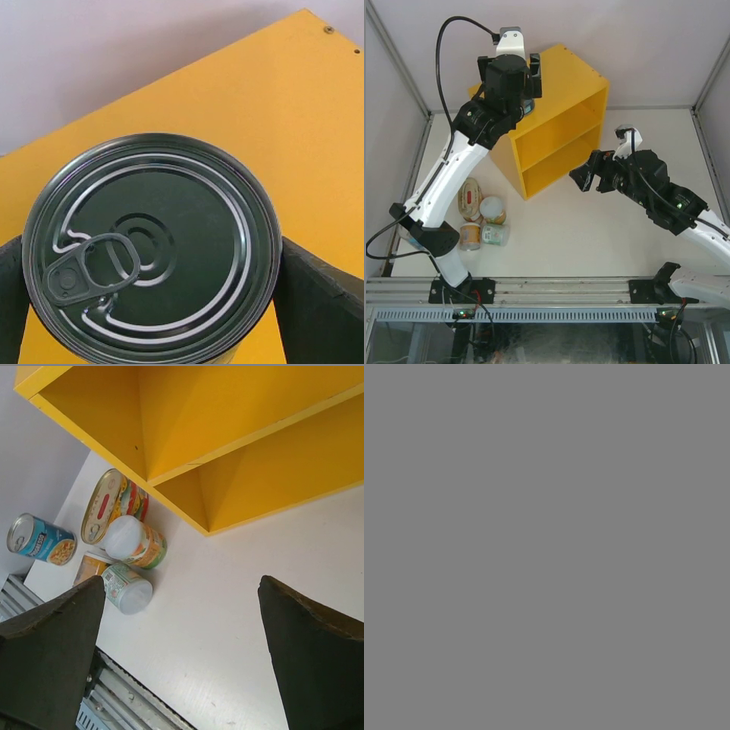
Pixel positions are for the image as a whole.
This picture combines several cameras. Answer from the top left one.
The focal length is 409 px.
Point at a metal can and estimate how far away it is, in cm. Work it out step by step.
Pixel: (152, 252)
Edges: (79, 356), (224, 152)
Size in pixels = sqrt((224 - 79)**2 + (356 - 152)**2) = 250 px
Real size ~ 8.4 cm
Depth = focal length * real size / size in pixels = 409 * 8.4 / 250 = 13.7 cm
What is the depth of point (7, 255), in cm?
12.3
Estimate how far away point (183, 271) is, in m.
0.133
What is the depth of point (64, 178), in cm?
14.4
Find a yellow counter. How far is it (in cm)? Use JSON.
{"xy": [343, 133], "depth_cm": 29.4}
